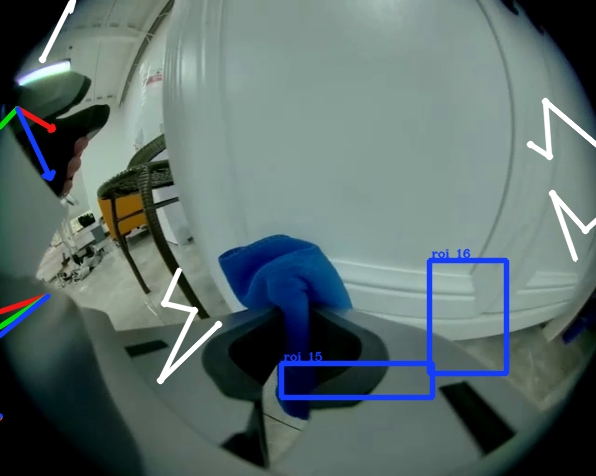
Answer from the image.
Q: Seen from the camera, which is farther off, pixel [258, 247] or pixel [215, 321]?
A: Pixel [258, 247] sits farther back.
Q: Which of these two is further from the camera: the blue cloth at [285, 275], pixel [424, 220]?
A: Probably the blue cloth at [285, 275].
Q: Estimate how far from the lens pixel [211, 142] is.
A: About 0.094 metres from the camera.
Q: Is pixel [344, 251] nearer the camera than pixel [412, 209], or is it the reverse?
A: Pixel [412, 209], it seems.
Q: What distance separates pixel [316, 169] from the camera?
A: About 0.079 metres from the camera.
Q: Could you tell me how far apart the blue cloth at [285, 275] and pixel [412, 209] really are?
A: Looks like 0.094 metres.
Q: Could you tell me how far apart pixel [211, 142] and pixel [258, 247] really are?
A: It comes to 0.098 metres.
